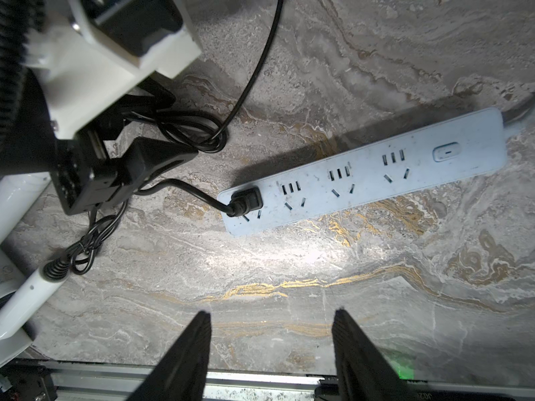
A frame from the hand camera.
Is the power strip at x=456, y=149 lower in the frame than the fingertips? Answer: No
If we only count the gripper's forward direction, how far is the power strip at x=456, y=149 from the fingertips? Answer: 10.2 cm
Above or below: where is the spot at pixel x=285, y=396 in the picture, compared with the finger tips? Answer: Below
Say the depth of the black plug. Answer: 19.4 cm
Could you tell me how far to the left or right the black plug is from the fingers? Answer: Left: 2.5 cm
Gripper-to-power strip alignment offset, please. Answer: Right: 13.4 cm and up: 4.3 cm
